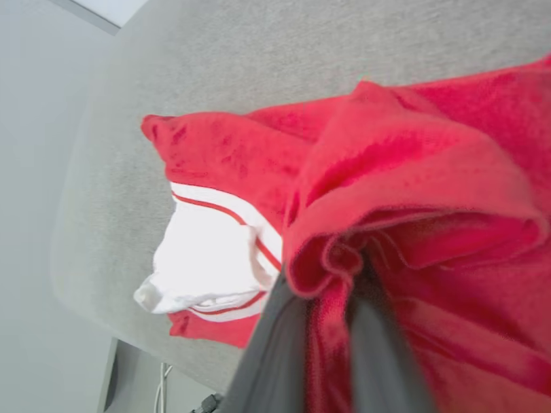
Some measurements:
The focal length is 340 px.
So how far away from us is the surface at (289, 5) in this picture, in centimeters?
I'd estimate 25.8 cm.
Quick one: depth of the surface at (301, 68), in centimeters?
I'd say 22.9 cm.
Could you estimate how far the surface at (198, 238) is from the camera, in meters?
It's 0.236 m away.
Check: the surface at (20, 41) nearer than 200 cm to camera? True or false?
true
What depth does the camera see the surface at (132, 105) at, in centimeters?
It's 43.4 cm away.
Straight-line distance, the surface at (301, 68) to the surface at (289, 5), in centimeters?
My estimate is 6.7 cm.
